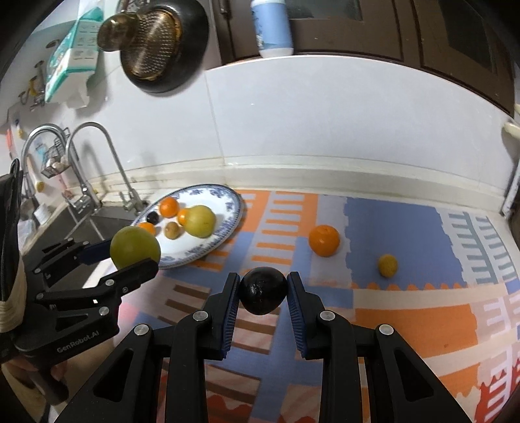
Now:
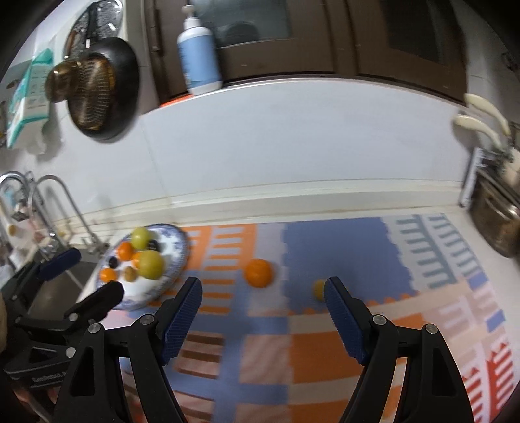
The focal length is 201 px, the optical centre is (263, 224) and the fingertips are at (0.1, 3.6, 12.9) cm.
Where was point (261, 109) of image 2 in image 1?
[334, 80]
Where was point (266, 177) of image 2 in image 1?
[332, 149]
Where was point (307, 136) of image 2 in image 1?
[375, 114]
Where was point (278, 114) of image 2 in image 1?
[350, 87]
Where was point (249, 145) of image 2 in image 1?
[319, 113]
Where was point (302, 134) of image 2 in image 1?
[371, 112]
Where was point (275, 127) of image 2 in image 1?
[346, 100]
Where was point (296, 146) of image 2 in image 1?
[364, 123]
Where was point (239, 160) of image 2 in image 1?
[307, 127]
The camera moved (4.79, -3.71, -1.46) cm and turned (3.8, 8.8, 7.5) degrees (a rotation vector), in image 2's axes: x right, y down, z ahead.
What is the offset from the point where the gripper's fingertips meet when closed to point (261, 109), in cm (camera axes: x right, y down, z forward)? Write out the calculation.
Match in image 1: (334, 80)
Lens distortion: too large to triangulate
Depth ≈ 28.2 cm
Right of the camera ≈ -0.3 cm
Down from the camera ≈ -18.3 cm
From the fingertips = (right, down, depth) - fingertips = (-0.3, -18.3, 28.2) - (0.1, 3.6, 12.9) = (-0.4, -21.9, 15.3) cm
Would the fingertips close on that exact spot? no
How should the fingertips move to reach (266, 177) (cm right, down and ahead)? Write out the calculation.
Match in image 1: (332, 149)
Lens distortion: too large to triangulate
Depth ≈ 36.2 cm
Right of the camera = (x - centre x) · depth / focal length = (266 - 263) · 36.2 / 201 = 0.5 cm
Down from the camera = (y - centre y) · depth / focal length = (177 - 224) · 36.2 / 201 = -8.5 cm
From the fingertips = (right, down, depth) - fingertips = (0.5, -8.5, 36.2) - (0.1, 3.6, 12.9) = (0.4, -12.1, 23.3) cm
Would the fingertips close on that exact spot? no
